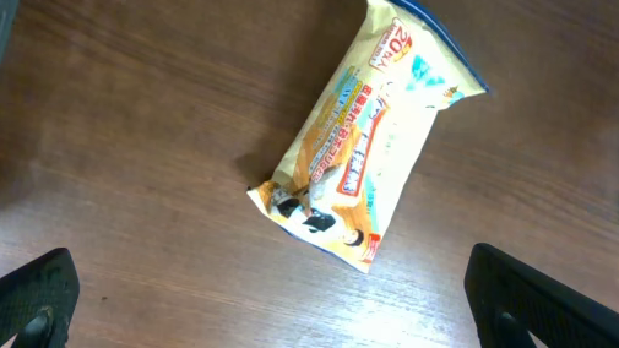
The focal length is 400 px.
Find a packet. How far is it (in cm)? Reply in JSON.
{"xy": [329, 195], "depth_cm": 29.6}
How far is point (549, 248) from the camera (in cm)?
40.6
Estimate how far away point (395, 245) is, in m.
0.376
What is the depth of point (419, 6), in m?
0.296
